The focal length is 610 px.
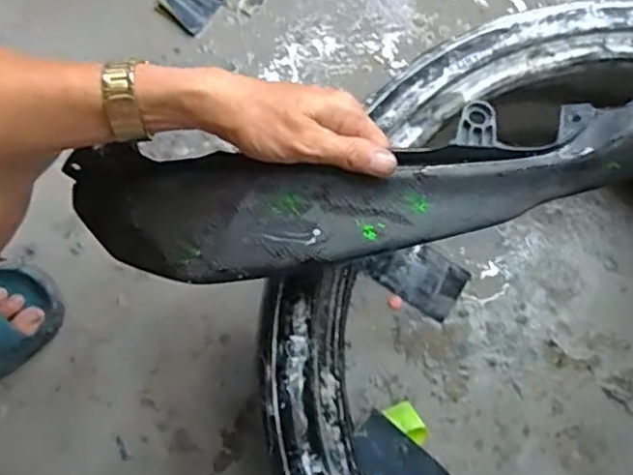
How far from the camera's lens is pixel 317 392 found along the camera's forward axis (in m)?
0.470

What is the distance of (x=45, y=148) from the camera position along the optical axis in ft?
1.305

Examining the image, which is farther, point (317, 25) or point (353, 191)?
point (317, 25)

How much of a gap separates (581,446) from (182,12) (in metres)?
0.724

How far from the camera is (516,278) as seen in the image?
0.723 m

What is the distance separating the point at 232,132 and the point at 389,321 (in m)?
0.406

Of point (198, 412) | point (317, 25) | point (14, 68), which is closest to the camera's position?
point (14, 68)

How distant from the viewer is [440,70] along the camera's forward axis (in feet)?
1.698

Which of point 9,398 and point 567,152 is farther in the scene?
point 9,398

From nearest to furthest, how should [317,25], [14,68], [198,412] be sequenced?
[14,68] < [198,412] < [317,25]

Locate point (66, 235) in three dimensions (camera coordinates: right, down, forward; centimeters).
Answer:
(-30.0, -0.3, 75.6)

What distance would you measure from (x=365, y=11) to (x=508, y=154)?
0.474 m

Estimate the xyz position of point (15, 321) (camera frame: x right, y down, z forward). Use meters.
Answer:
(-0.331, 0.092, 0.703)

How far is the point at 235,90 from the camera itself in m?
0.377

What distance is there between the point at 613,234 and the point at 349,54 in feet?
1.324

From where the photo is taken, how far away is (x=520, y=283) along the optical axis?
2.367 ft

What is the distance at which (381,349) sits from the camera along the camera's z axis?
2.364 ft

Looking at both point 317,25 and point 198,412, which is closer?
point 198,412

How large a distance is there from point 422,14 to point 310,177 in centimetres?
48.4

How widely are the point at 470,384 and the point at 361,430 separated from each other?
0.443 ft

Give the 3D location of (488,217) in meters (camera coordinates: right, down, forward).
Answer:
(0.114, -0.014, 0.401)

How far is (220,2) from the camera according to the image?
2.649 feet

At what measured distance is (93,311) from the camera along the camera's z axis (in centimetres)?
74.2
